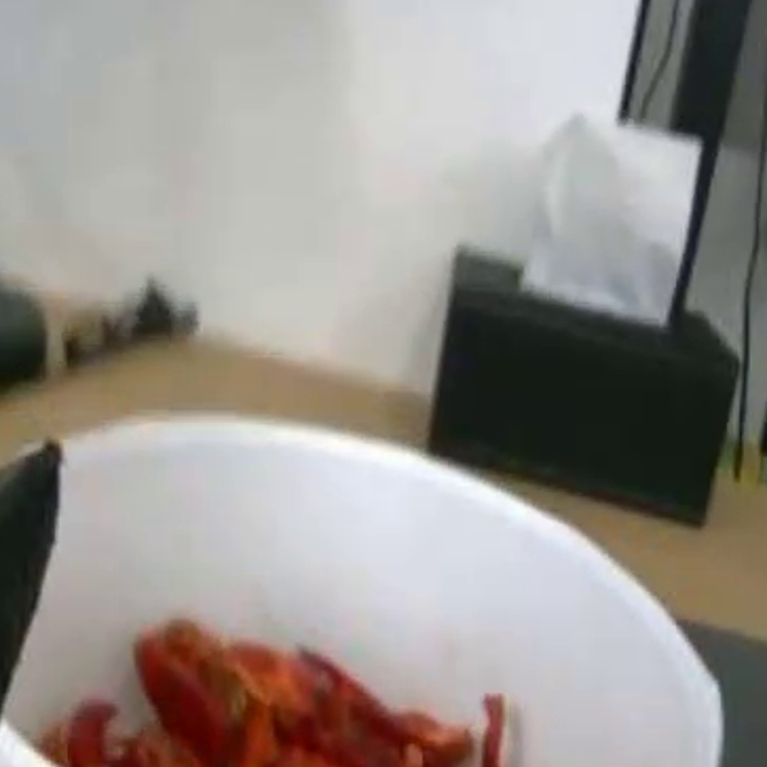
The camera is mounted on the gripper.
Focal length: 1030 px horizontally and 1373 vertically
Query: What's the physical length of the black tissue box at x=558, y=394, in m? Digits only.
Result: 0.199
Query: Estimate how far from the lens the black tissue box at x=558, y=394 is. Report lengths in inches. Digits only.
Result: 28.0
